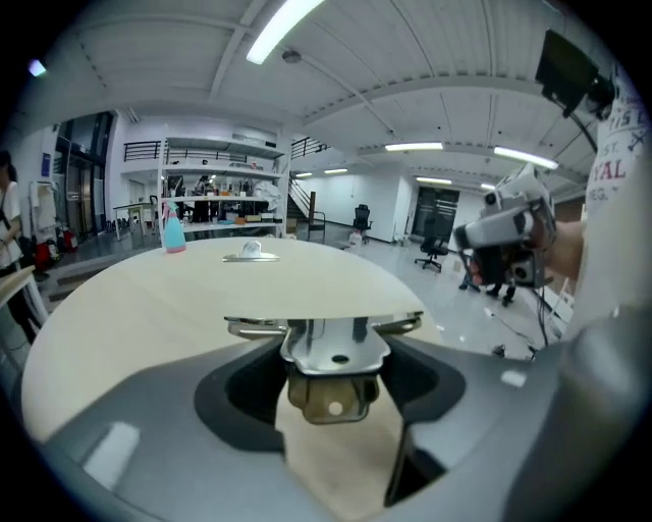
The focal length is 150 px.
**If I'm looking through this camera, how far away is the spot at 455,312, in metres? A rough figure will do. Digits only.**
1.6

**Tell me which of the spot at 334,254 and the spot at 443,303 sits nearer to the lens.**
spot at 334,254

**how far is it the spot at 334,254 to the spot at 379,180
I need it in metres. A rough figure will do. Digits only.**
5.0

**What distance separates the spot at 358,262 from the camera, in metres? A rough figure will do. Digits only.**
0.6

**depth from camera for the spot at 337,220
I need it in metres. A rough figure will do. Digits only.**
5.6

**distance from camera to the spot at 379,180, in metres? A rough figure will do. Digits only.**
4.5

